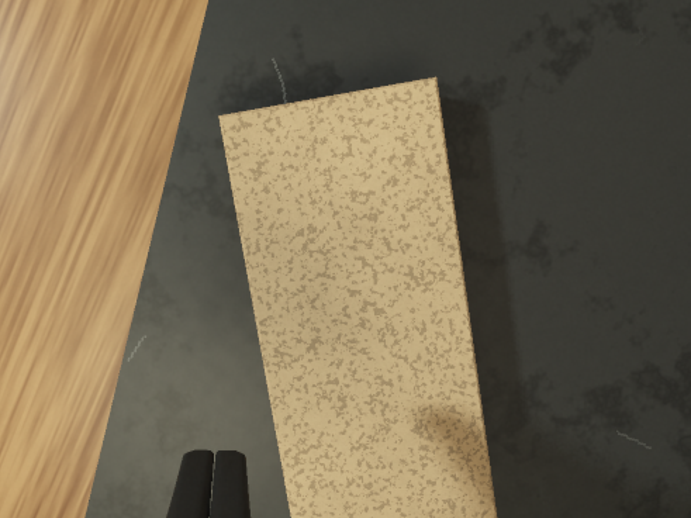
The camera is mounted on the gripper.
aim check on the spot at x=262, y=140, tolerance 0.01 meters Nope
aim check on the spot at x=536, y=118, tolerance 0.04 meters Nope
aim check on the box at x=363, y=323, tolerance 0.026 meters Nope
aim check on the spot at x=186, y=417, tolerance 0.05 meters Nope
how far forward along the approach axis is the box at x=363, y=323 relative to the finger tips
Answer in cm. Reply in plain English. In the gripper's forward direction, the gap from the tips to the box at x=363, y=323 measures 7.8 centimeters.
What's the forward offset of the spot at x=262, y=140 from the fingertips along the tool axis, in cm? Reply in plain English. The gripper's remaining advance to be level with the spot at x=262, y=140 is 10.1 centimeters.
